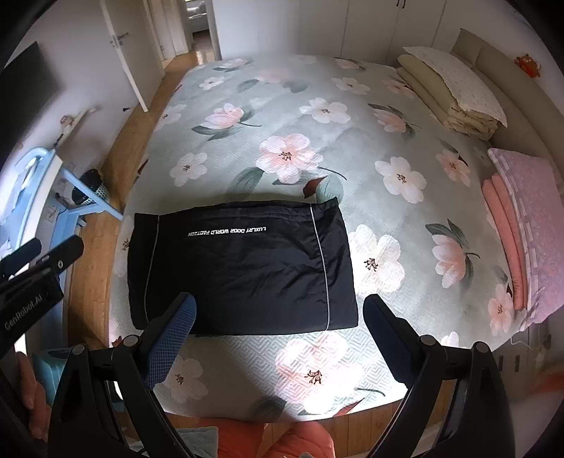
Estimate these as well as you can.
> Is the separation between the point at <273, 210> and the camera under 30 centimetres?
no
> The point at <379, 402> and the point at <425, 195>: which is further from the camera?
the point at <425, 195>
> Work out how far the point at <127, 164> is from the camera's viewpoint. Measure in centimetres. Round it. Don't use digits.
one hundred thirty-four centimetres
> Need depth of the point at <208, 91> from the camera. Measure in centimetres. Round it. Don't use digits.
eighty-two centimetres
